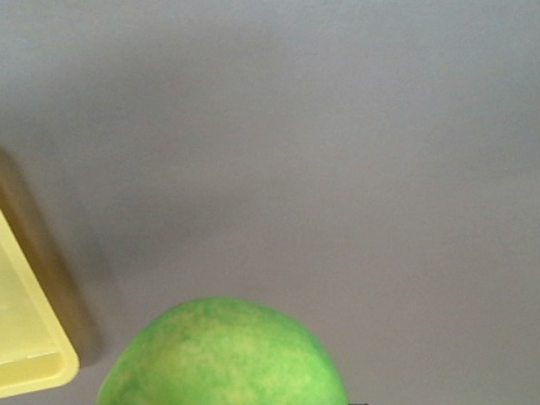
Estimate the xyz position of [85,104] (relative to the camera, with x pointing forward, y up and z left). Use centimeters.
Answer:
(40.8, 8.1, 15.3)

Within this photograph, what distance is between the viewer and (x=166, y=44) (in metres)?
0.394

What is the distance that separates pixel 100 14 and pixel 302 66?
162 millimetres

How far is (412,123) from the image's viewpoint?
429 millimetres

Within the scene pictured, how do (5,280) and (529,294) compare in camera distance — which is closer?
(5,280)

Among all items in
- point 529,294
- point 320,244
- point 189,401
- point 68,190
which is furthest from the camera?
point 529,294

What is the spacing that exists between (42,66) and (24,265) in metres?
0.173

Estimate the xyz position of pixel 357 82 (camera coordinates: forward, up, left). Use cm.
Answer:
(41.3, 9.7, -7.1)

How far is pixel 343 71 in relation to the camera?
40.9cm

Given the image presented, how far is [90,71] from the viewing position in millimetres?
398

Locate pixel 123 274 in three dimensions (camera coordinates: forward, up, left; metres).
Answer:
(0.474, -0.071, 0.145)

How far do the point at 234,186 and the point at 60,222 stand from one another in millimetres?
167

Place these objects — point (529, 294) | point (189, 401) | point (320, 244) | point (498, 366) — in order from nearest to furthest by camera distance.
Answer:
1. point (189, 401)
2. point (320, 244)
3. point (529, 294)
4. point (498, 366)

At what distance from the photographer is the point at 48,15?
1.248ft

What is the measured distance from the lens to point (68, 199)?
1.443ft

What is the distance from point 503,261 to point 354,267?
14.9 centimetres

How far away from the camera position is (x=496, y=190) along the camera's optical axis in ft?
1.501

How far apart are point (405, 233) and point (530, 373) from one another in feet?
0.823

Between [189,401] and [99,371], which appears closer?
[189,401]

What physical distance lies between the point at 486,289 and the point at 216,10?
371 mm

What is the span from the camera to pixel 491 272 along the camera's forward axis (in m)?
0.493

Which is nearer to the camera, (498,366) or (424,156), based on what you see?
(424,156)

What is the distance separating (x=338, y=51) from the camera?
0.402 metres
